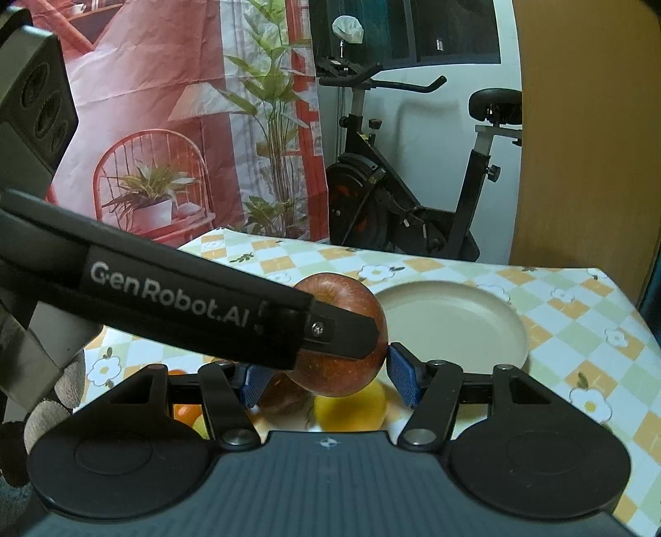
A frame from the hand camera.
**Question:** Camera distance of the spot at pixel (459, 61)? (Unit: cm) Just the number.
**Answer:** 96.1

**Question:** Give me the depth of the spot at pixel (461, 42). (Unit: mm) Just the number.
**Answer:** 966

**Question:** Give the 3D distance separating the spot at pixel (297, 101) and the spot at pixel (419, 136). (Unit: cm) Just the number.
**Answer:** 56.5

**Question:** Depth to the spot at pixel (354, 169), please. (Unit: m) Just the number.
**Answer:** 1.230

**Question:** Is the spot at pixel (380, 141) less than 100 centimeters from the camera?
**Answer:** no

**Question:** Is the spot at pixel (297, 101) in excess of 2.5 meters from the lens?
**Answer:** no

